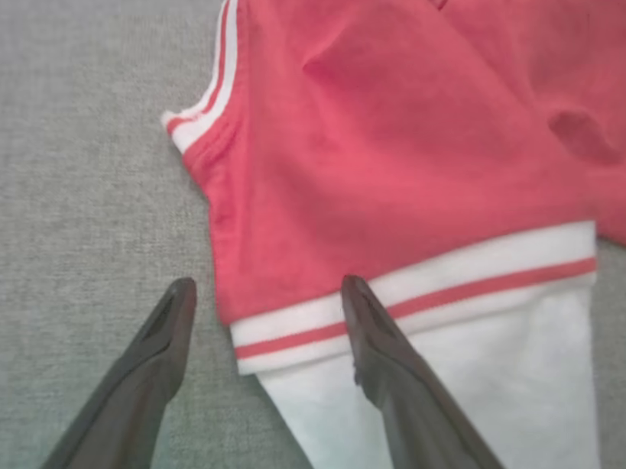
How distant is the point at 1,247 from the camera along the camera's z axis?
10.2cm

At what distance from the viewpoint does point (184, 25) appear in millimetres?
170

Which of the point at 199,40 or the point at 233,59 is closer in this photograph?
the point at 233,59

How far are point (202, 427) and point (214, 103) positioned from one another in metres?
0.110

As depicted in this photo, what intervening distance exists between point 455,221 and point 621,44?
16.4 cm

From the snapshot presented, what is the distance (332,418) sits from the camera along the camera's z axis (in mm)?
101

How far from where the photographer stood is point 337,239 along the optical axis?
113 millimetres

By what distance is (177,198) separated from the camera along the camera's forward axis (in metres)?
0.125

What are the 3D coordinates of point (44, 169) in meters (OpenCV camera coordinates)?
(-0.090, -0.022, 0.117)

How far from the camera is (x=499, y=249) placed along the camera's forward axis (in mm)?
111

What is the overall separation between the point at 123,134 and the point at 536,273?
141 millimetres

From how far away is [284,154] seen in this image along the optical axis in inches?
4.74

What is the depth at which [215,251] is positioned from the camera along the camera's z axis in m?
0.116

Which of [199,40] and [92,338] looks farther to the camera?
[199,40]

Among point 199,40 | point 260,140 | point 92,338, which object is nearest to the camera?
point 92,338

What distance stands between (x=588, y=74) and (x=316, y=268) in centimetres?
16.5

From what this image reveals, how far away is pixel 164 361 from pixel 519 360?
0.307ft

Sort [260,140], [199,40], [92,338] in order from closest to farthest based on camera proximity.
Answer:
[92,338]
[260,140]
[199,40]

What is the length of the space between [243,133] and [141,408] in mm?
96

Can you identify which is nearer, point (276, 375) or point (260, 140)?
point (276, 375)

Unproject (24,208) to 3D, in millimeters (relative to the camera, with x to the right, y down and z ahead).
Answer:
(-92, -9, 109)

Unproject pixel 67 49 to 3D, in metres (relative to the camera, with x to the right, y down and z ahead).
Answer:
(-0.101, -0.077, 0.145)

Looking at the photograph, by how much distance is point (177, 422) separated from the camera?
0.314 feet
